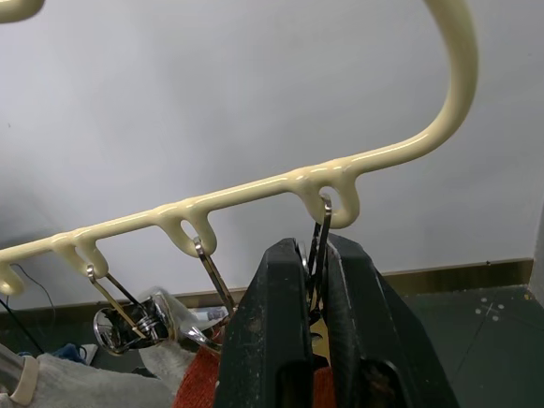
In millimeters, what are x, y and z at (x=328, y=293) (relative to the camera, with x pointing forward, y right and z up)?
(81, 13, -20)

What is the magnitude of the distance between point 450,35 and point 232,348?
0.076 metres

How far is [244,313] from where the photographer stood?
71mm

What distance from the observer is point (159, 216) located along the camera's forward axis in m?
0.119

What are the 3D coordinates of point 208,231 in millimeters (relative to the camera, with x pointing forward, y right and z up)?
(125, -21, -10)

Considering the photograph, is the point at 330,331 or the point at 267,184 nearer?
the point at 330,331

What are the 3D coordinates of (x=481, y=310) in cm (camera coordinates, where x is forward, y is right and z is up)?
(88.3, 51.7, -26.2)

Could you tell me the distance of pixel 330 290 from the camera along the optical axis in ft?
0.262

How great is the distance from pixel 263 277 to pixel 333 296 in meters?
0.016

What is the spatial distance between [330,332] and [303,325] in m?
0.010

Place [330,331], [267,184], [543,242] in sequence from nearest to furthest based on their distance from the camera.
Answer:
[330,331] < [267,184] < [543,242]

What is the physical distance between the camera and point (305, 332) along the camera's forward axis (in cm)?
6.5

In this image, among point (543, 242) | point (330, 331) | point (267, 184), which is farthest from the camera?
point (543, 242)

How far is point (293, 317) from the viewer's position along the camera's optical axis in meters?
0.067

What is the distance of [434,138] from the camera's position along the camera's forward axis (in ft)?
0.310

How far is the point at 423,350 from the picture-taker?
6.2cm

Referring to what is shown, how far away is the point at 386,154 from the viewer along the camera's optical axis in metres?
0.101

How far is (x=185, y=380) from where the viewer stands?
4.58 inches

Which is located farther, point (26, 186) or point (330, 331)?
point (26, 186)

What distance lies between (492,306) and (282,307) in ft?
3.302

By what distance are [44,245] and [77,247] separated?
2.2 centimetres

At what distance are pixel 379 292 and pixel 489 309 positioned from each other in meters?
0.988
